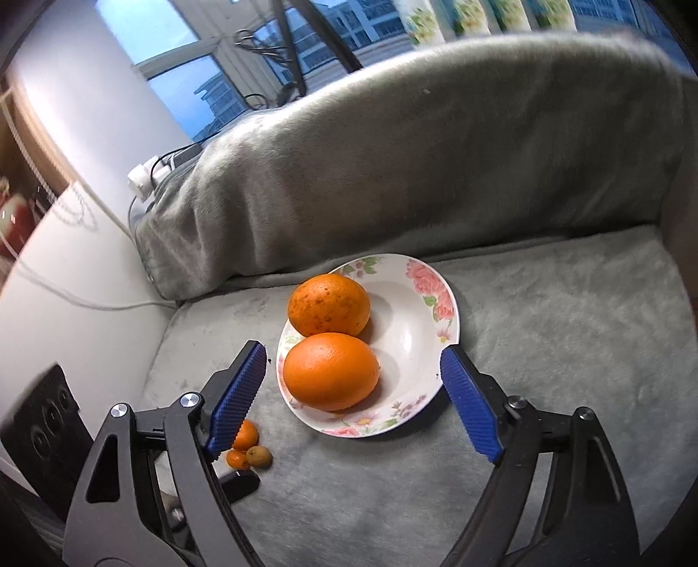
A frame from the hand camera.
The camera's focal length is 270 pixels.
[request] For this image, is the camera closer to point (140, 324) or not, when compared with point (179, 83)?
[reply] yes
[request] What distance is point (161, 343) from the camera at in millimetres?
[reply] 465 millimeters
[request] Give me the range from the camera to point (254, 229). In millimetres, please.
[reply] 316 millimeters
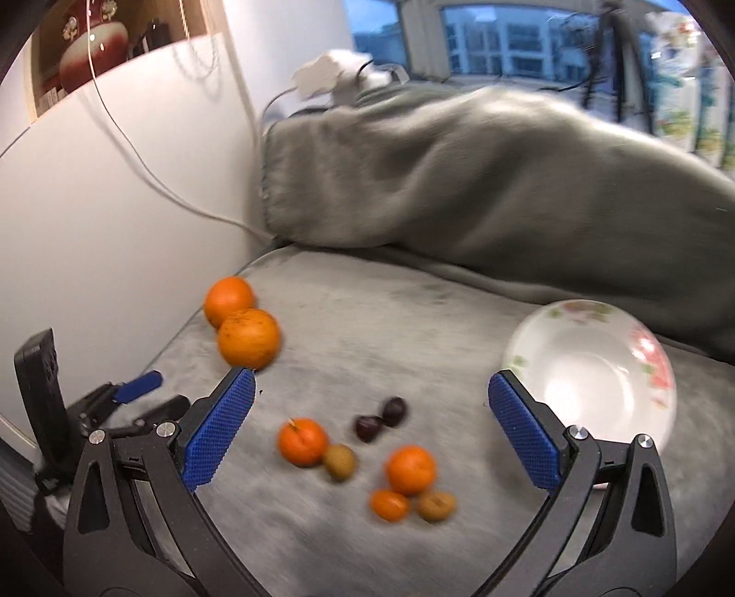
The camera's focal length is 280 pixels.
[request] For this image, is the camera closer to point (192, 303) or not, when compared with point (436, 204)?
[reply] no
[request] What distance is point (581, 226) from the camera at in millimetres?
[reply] 202 millimeters
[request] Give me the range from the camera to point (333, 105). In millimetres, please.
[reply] 327 millimeters
